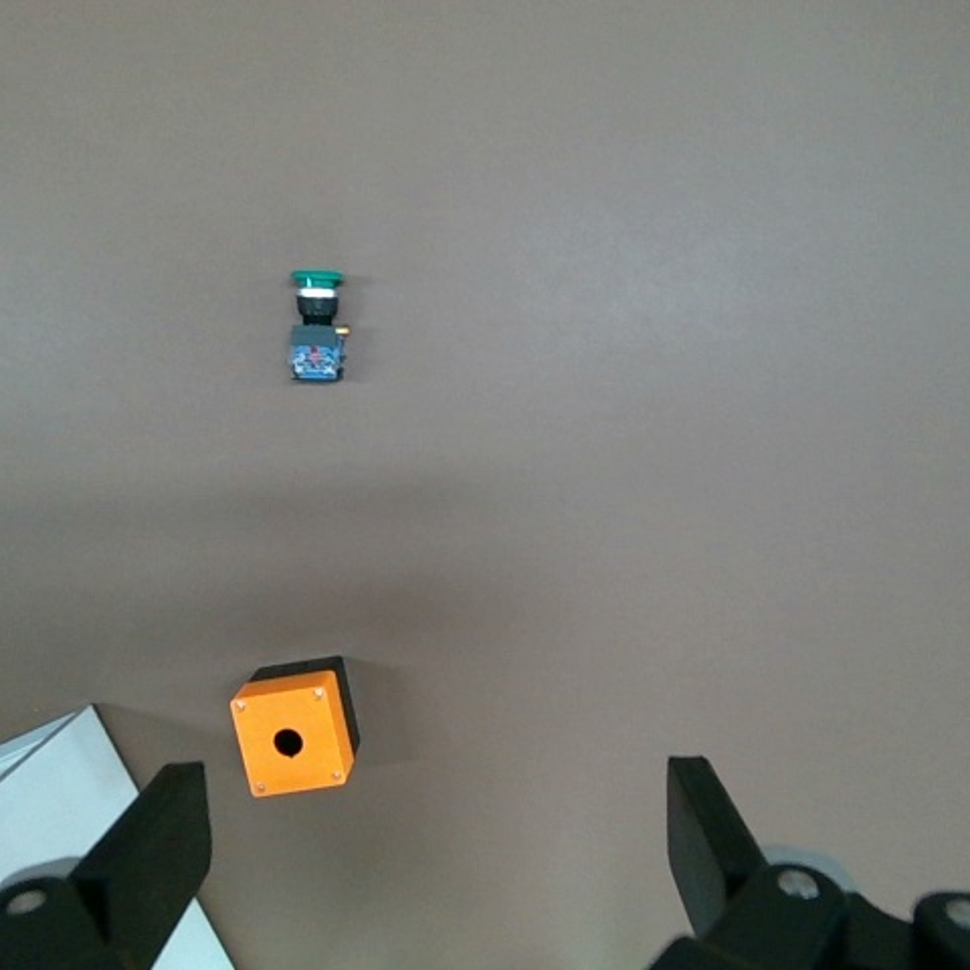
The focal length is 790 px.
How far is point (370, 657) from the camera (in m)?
0.629
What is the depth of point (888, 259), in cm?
56.7
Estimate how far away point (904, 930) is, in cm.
10.2
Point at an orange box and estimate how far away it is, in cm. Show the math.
Location: (294, 712)
Edge pixels: (285, 666), (305, 789)
Size in the image = √((305 − 285)² + (789 − 666)²) = 125 px
Real size ≈ 9.4 cm
Distance = focal length × real size ÷ size in the image = 790 × 9.4 ÷ 125 = 59.4 cm
